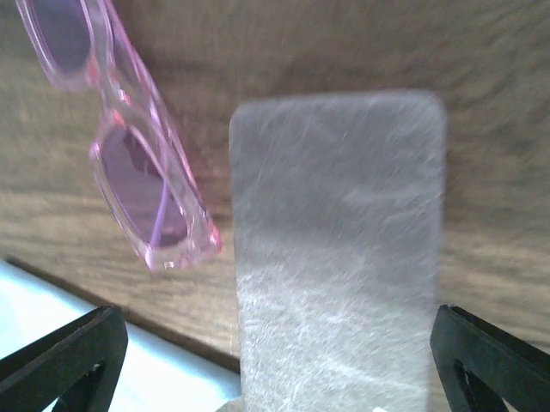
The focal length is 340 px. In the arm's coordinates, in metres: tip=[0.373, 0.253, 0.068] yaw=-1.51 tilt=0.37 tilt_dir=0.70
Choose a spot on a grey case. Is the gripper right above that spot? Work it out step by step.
Grey case: pixel (337, 173)
Going straight down, the gripper lands at: (291, 299)
Error right in the picture ≈ 0.015 m
Error up in the picture ≈ 0.043 m
Picture right, in the arm's axes = (cos(yaw), sin(yaw)) = (cos(-1.51), sin(-1.51)) = (0.061, -0.998)
Picture up, in the arm's axes = (-sin(yaw), cos(yaw)) = (0.998, 0.061)
Move = error right × picture right + error up × picture up = 0.015 × (0.061, -0.998) + 0.043 × (0.998, 0.061) = (0.044, -0.012) m
Target = tip + move = (0.373, 0.253) + (0.044, -0.012) = (0.417, 0.241) m
Length of the move = √(0.044² + (-0.012)²) = 0.046 m
Lined up (within 0.02 m)? 0.046 ≥ 0.02, so no
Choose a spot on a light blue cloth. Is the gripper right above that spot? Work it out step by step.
Light blue cloth: pixel (165, 378)
Going straight down, the gripper lands at: (291, 299)
Error right in the picture ≈ -0.071 m
Error up in the picture ≈ -0.064 m
Picture right, in the arm's axes = (cos(yaw), sin(yaw)) = (cos(-1.51), sin(-1.51)) = (0.061, -0.998)
Picture up, in the arm's axes = (-sin(yaw), cos(yaw)) = (0.998, 0.061)
Move = error right × picture right + error up × picture up = -0.071 × (0.061, -0.998) + (-0.064) × (0.998, 0.061) = (-0.068, 0.067) m
Target = tip + move = (0.373, 0.253) + (-0.068, 0.067) = (0.305, 0.320) m
Length of the move = √((-0.068)² + 0.067²) = 0.095 m
Lined up (within 0.02 m)? 0.095 ≥ 0.02, so no
